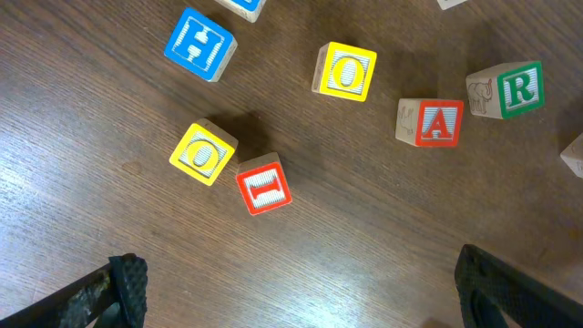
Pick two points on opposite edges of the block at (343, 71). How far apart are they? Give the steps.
Physical size ≈ 3.0 cm
Endpoints: (338, 96), (349, 46)
Apparent size = √((349 − 338)² + (96 − 46)²) = 51 px
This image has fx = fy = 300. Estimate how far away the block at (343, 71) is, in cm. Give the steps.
Distance from the camera = focal length × physical size ÷ apparent size = 300 × 3.0 ÷ 51 = 17.6 cm
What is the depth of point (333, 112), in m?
0.21
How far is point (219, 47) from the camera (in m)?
0.17
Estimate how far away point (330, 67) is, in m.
0.18
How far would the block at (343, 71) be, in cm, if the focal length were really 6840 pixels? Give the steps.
Distance from the camera = focal length × physical size ÷ apparent size = 6840 × 3.0 ÷ 51 = 402.4 cm
